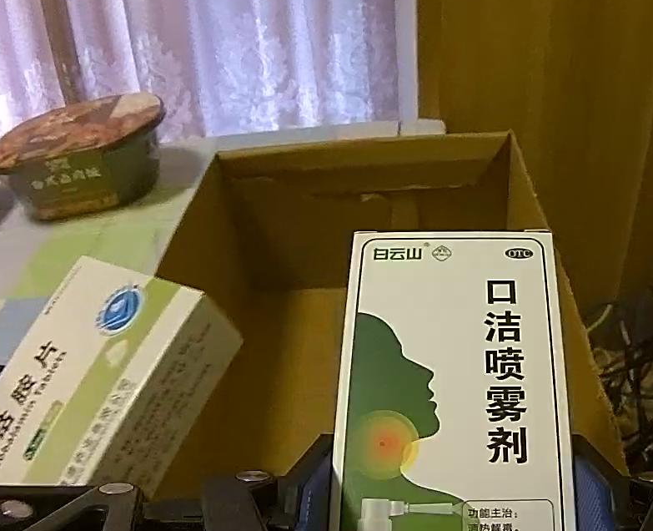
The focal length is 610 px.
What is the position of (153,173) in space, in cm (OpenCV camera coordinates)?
(-19.3, -10.1, 66.4)

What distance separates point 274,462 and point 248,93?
1.377m

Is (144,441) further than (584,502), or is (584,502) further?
(144,441)

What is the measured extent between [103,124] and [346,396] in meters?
0.568

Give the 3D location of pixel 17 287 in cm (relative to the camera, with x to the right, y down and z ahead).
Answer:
(-31.0, 1.8, 56.7)

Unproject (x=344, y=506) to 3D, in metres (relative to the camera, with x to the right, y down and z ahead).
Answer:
(0.002, 0.048, 0.120)

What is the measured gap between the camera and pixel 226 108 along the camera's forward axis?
165.2cm

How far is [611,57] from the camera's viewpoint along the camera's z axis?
2.162 ft

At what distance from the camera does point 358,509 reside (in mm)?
119

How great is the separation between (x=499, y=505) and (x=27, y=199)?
642 mm

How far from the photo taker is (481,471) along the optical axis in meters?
0.119

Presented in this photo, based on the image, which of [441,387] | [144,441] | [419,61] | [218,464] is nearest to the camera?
[441,387]

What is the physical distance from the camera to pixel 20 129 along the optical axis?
25.63 inches

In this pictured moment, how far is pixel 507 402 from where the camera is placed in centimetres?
12.6

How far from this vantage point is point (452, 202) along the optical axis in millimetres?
440

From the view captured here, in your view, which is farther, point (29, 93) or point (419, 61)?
point (29, 93)

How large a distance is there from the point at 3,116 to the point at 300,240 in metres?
1.513

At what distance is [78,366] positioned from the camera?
180mm

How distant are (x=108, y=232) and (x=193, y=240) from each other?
26.9 cm

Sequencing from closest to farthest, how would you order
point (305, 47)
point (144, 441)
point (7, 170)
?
point (144, 441)
point (7, 170)
point (305, 47)

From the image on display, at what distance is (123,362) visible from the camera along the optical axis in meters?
0.173

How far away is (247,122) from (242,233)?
4.120ft

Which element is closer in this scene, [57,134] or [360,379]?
[360,379]
